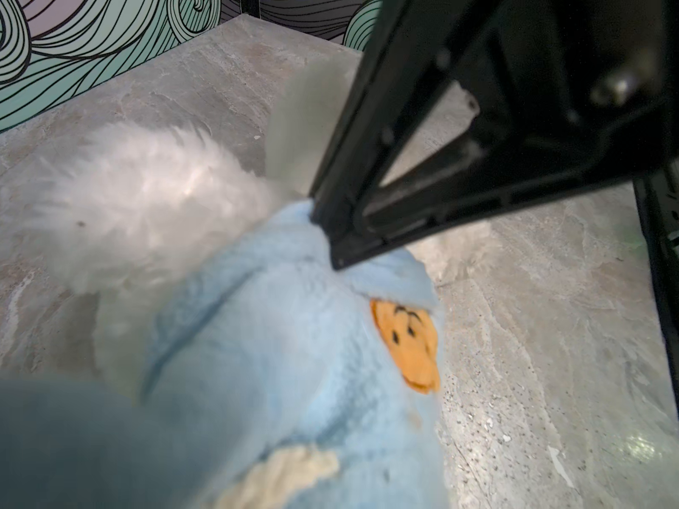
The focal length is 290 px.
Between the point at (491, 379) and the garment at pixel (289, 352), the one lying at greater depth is the point at (491, 379).
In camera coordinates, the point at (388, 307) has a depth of 8.4 cm.
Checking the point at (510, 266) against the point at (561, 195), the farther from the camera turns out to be the point at (510, 266).
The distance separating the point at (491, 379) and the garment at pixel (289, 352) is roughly 23.0 cm.
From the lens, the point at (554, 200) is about 7.2 cm away.
